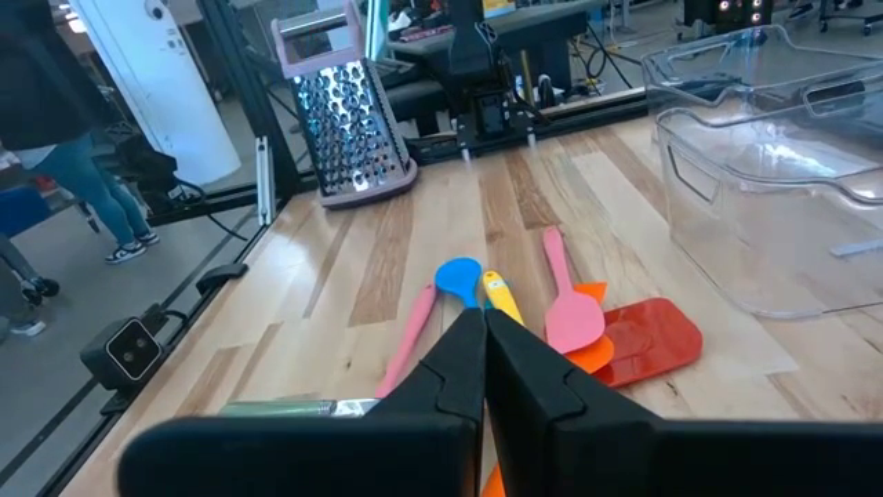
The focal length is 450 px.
If the handle at (421, 309) is struck on the side facing toward the pink plastic spatula at (574, 316), which way does it get knocked from the camera's view, right or left?

left

If the image were flipped left-to-right, on which side of the handle at (421, 309) would the pink plastic spatula at (574, 316) be, right or left?

left

